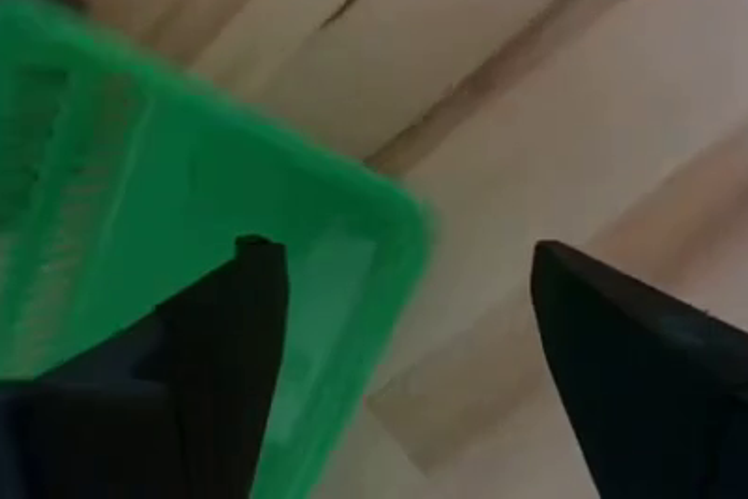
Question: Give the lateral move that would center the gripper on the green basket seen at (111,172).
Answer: Left 9.6 cm.

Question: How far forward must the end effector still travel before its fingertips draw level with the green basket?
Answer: 9.3 cm.

